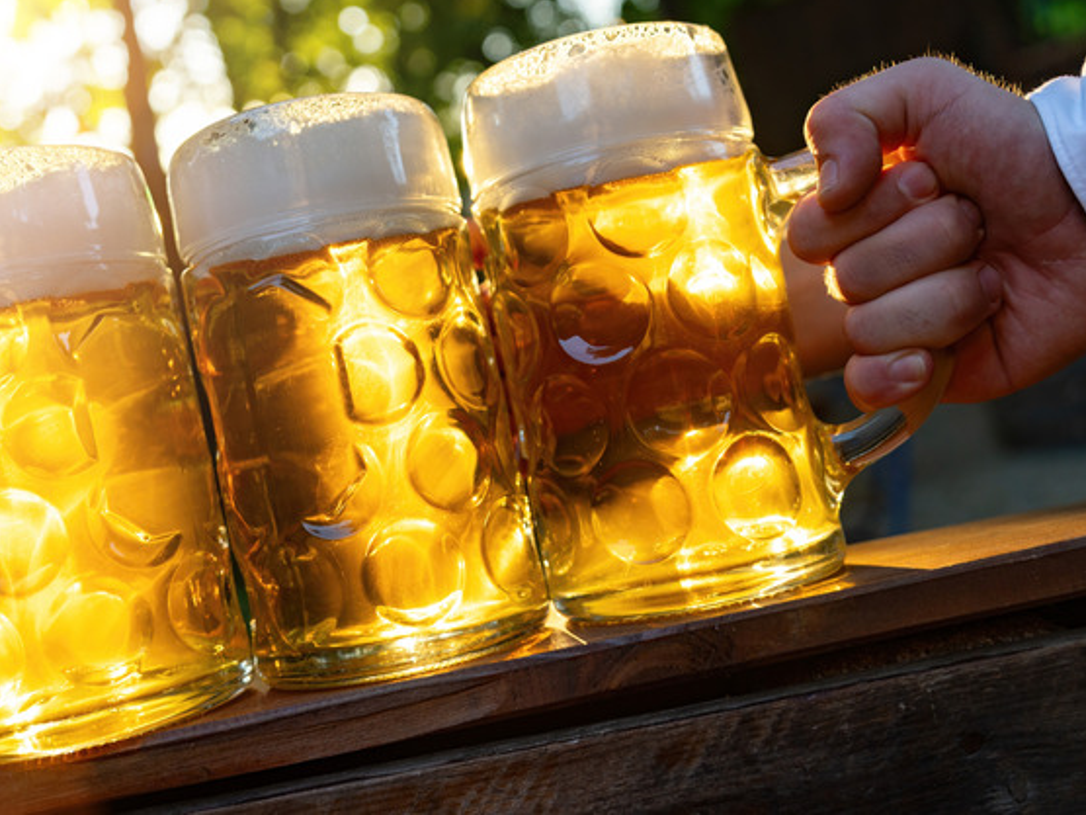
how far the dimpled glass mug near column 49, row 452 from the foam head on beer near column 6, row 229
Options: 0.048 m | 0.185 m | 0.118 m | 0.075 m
0.075 m
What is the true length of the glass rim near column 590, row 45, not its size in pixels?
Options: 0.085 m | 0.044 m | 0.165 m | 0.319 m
0.085 m
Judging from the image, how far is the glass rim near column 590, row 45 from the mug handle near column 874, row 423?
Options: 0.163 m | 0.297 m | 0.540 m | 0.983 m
0.163 m
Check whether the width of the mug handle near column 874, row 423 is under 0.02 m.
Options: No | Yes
No
